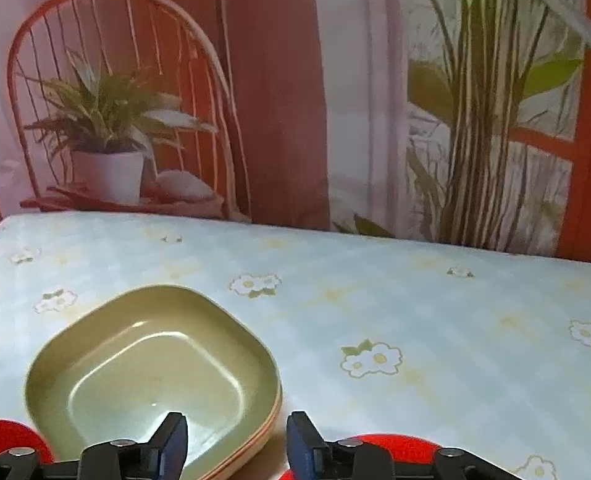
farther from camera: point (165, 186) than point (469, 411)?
Yes.
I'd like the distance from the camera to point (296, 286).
Maybe 41.4cm.
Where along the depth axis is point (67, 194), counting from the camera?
It's about 70.5cm away.
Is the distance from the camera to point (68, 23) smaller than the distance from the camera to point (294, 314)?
No.
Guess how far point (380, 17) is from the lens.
Estimated at 43.7cm.
